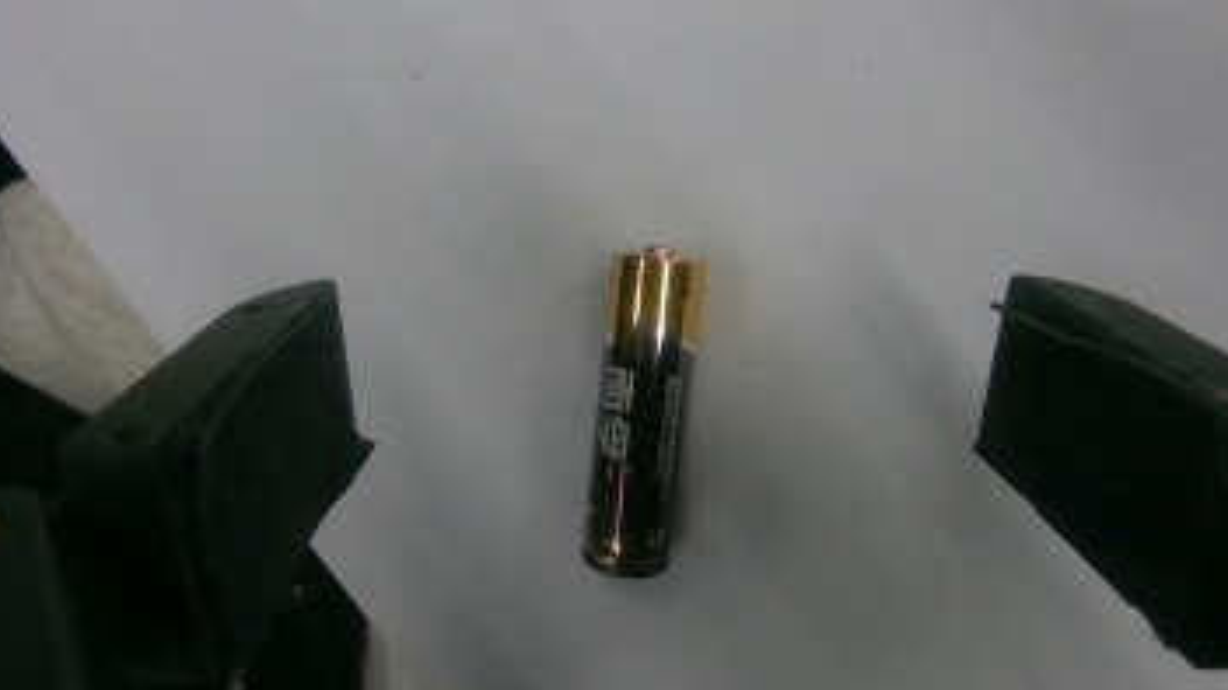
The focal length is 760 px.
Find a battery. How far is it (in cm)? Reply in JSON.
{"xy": [655, 288], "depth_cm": 11.2}
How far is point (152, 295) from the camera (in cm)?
13.8
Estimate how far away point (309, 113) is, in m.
0.131
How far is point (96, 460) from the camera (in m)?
0.060
